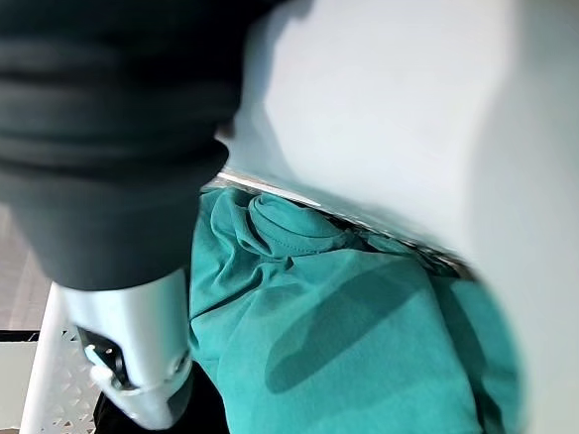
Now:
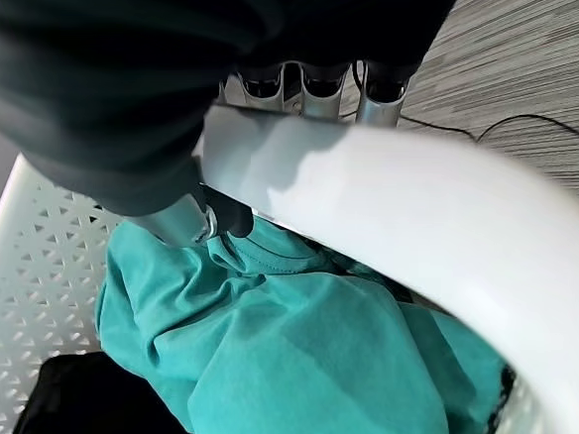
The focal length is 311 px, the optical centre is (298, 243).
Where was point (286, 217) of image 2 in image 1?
moved
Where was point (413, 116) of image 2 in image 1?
out of view
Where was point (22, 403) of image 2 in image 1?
out of view
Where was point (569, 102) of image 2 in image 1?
out of view
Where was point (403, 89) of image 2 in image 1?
out of view
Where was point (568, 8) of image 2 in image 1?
out of view
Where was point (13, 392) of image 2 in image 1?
out of view
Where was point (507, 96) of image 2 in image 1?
out of view
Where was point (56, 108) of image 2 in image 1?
on the gripper
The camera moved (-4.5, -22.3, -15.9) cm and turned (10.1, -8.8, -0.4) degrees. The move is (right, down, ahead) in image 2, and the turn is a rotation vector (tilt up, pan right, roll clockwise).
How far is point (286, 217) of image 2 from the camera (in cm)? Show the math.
Same point in image 1: it moved, so can't triangulate
Depth by eye ≈ 8.3 cm
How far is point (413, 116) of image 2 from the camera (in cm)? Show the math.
Same point in image 1: out of view, so can't triangulate
Depth by eye ≈ 106.1 cm
